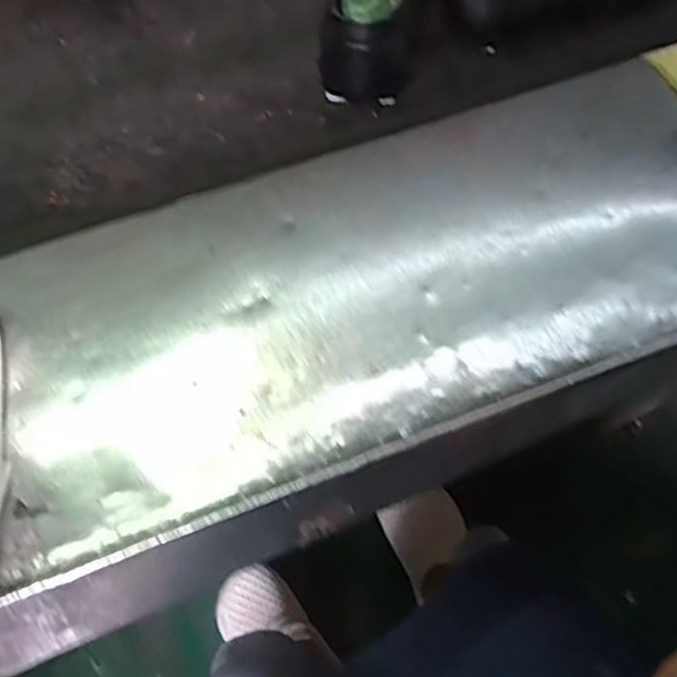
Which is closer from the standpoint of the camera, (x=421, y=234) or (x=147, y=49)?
(x=421, y=234)

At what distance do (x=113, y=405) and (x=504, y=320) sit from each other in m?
0.248

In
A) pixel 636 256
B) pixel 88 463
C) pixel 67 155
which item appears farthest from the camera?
pixel 67 155

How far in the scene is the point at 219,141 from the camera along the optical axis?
577 millimetres

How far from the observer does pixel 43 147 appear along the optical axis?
58.3 cm

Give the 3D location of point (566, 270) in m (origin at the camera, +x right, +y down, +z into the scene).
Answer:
(0.149, -0.043, 0.458)

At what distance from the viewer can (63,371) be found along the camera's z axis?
0.440 metres

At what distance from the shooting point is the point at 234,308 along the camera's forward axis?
0.457 m

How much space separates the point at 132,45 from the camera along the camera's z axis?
2.094 ft

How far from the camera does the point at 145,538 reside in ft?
1.270

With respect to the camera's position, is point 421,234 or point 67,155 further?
point 67,155

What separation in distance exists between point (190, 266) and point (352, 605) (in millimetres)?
792

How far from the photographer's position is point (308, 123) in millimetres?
585

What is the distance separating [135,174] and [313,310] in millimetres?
208

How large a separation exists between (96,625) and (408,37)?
48.4 centimetres

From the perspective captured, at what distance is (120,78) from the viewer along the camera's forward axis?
2.025 ft

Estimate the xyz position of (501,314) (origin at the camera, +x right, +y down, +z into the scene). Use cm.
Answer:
(10.4, -1.4, 44.8)

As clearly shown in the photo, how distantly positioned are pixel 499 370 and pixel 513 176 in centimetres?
15.1

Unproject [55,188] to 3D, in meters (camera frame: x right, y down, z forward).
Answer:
(-0.216, -0.113, 0.561)

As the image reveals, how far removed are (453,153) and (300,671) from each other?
411mm

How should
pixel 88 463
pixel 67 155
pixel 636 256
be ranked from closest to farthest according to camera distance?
pixel 88 463 < pixel 636 256 < pixel 67 155

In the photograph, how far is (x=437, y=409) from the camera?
41.6 centimetres

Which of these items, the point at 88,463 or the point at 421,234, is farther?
the point at 421,234
